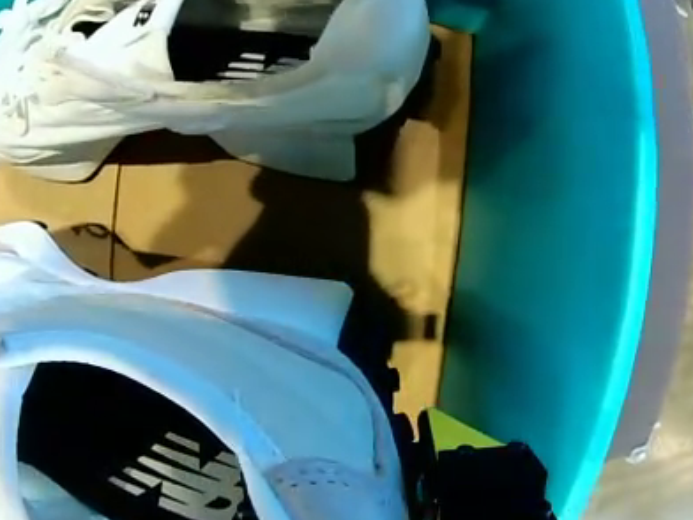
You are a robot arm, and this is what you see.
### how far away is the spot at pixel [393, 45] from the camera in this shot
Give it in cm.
approx. 9.7 cm

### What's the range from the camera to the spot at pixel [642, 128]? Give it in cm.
approx. 7.2 cm

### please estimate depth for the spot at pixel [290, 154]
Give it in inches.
approx. 7.2 in

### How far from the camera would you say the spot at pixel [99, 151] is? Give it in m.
approx. 0.182 m

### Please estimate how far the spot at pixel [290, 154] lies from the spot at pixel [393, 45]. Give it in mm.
approx. 97 mm

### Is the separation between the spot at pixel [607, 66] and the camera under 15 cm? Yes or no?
yes

